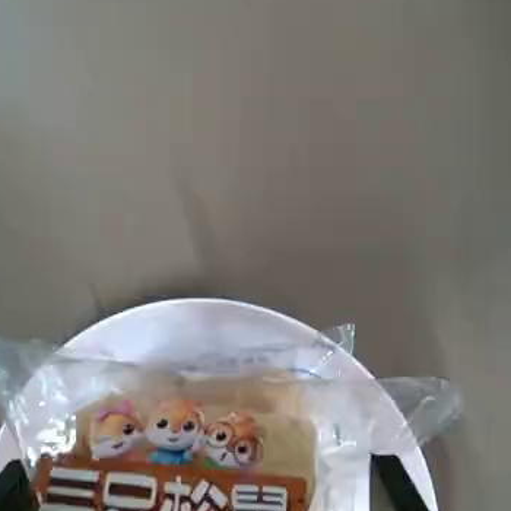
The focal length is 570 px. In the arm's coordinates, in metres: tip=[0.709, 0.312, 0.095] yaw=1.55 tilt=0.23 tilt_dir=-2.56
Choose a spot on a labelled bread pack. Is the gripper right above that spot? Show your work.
Labelled bread pack: at (175, 492)
Where the gripper would land: (210, 460)
Error right in the picture ≈ -0.005 m
Error up in the picture ≈ -0.003 m
Picture right, in the arm's axes = (cos(yaw), sin(yaw)) = (cos(1.55), sin(1.55)) = (0.021, 1.000)
Picture up, in the arm's axes = (-sin(yaw), cos(yaw)) = (-1.000, 0.021)
Move = error right * picture right + error up * picture up = -0.005 * (0.021, 1.000) + (-0.003) * (-1.000, 0.021) = (0.003, -0.005) m
Goal = tip + move = (0.709, 0.312) + (0.003, -0.005) = (0.712, 0.307) m
Length of the move = sqrt(0.003^2 + (-0.005)^2) = 0.006 m
Lined up (within 0.02 m)? 0.006 < 0.02, so yes
